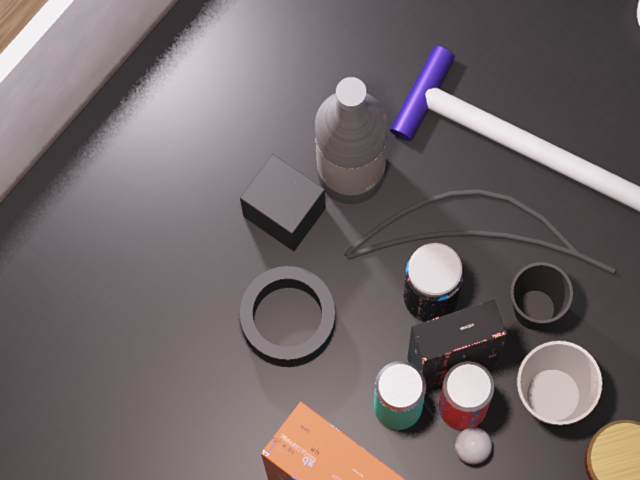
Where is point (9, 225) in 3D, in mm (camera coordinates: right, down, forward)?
(-349, -16, 2517)

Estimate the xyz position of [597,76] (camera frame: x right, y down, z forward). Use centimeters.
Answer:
(31.5, -18.6, 254.8)

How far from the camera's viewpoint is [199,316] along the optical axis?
2.49m

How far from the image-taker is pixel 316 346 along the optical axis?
243.0 cm

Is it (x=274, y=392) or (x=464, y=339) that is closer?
(x=464, y=339)

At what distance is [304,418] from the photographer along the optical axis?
87.26 inches

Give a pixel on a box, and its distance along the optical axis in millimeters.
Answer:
(283,202), 2430 millimeters

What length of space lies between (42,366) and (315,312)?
1.010 ft

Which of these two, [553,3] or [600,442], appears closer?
[600,442]

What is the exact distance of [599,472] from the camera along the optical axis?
240.7cm

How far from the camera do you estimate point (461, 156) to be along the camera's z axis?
2528 mm

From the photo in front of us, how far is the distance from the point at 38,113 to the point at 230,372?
36.6 centimetres

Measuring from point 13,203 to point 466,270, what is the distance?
1.687ft

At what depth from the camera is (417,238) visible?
250.1 cm

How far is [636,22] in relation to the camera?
2.56m

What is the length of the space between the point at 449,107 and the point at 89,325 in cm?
47.0

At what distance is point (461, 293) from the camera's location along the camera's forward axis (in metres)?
2.49
